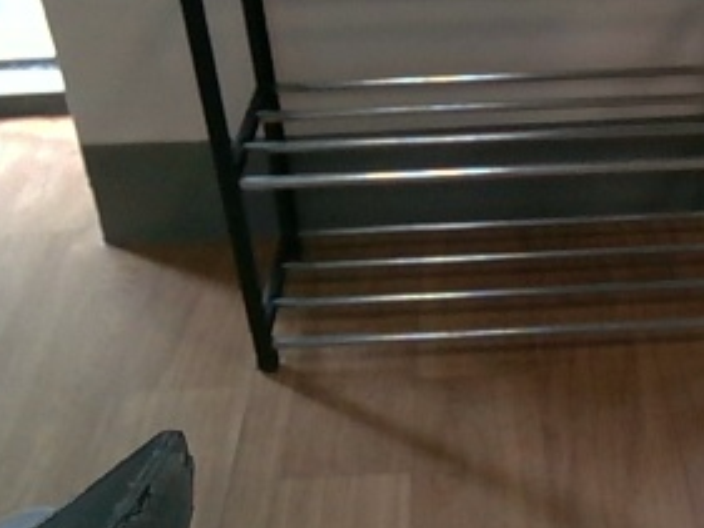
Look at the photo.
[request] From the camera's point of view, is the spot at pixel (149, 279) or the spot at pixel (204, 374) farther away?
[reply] spot at pixel (149, 279)
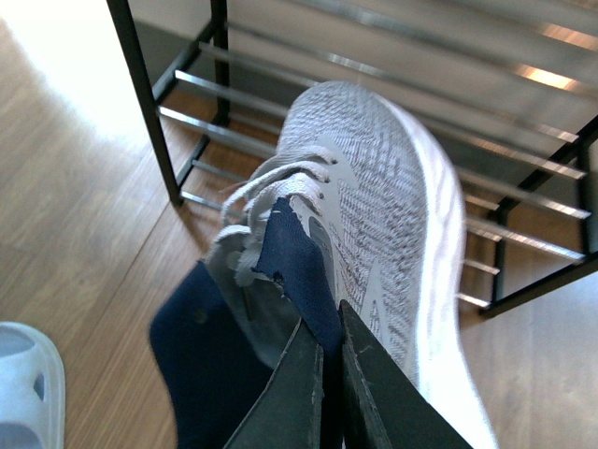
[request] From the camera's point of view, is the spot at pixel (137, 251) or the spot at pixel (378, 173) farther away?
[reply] spot at pixel (137, 251)
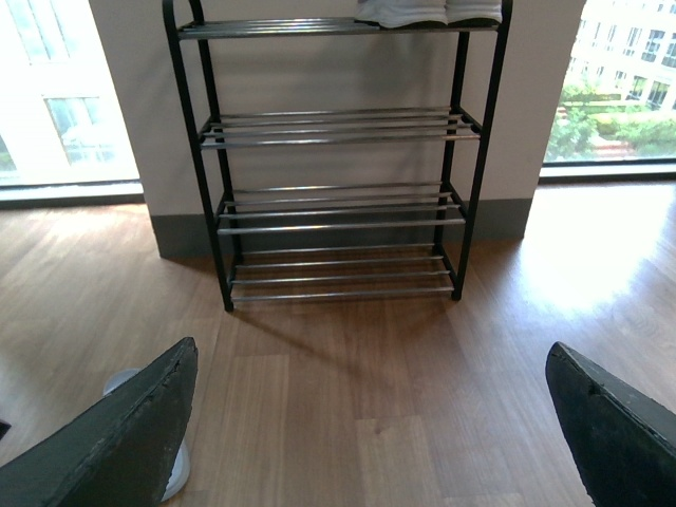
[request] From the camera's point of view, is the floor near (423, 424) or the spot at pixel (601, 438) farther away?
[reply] floor near (423, 424)
